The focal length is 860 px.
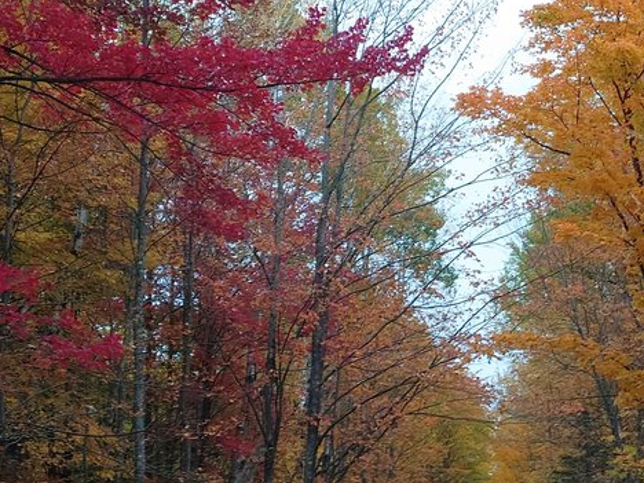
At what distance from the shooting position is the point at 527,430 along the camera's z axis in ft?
82.4

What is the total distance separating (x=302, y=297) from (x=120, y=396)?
296 cm

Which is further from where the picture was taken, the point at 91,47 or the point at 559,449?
the point at 559,449

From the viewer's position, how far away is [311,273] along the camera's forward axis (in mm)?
13860

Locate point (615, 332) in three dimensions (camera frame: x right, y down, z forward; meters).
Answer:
(6.97, 2.15, 19.70)

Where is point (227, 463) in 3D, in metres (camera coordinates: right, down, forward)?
(-1.51, 3.68, 14.62)

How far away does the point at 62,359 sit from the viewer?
949 centimetres

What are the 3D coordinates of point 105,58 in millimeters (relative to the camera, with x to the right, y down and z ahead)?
(-1255, -1081, 5189)

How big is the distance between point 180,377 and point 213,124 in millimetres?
7904

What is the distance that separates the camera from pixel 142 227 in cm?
1106

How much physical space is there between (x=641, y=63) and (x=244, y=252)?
22.2 feet

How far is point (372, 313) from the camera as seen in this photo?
593 inches

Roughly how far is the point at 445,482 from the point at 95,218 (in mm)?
26943

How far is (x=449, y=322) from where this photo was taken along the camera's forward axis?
14.5 meters

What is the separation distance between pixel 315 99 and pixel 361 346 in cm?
425

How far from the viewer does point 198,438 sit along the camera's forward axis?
12.4 meters

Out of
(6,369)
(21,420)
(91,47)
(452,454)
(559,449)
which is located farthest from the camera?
(452,454)

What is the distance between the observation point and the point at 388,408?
15.6 m

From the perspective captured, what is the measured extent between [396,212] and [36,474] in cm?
648

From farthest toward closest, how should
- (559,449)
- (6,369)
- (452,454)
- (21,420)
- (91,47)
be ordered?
(452,454) → (559,449) → (6,369) → (21,420) → (91,47)

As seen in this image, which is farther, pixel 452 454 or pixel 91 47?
pixel 452 454

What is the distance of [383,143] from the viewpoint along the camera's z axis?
15.5 meters

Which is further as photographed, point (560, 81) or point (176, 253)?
point (176, 253)
